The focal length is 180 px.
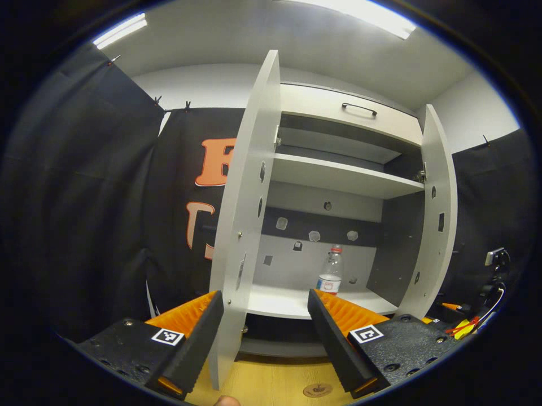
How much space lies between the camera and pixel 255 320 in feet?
1.774

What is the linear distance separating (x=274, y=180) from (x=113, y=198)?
684mm

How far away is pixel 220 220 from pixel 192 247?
753 millimetres

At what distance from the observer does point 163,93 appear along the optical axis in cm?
94.6

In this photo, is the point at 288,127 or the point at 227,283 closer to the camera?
the point at 227,283

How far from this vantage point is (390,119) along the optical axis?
0.444 metres

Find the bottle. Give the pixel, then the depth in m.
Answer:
(330,272), 0.406 m

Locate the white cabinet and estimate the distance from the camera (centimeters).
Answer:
(340, 186), 61.1 centimeters

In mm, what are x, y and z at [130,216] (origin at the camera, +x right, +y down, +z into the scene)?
(-640, 67, 641)

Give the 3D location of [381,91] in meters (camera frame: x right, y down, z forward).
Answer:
(0.935, -1.062, 1.013)

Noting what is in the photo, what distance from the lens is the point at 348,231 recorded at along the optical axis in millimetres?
662

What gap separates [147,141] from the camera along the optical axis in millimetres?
747

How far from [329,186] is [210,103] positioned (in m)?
0.950

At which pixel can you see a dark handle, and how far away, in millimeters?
[358, 109], 450 millimeters

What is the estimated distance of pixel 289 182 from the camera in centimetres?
69.3

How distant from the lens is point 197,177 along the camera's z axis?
84.1 centimetres

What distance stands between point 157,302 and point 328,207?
1.019 m

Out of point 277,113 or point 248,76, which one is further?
point 248,76

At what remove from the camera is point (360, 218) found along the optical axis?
0.671 m

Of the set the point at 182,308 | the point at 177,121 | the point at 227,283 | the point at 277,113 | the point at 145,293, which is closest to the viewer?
the point at 182,308
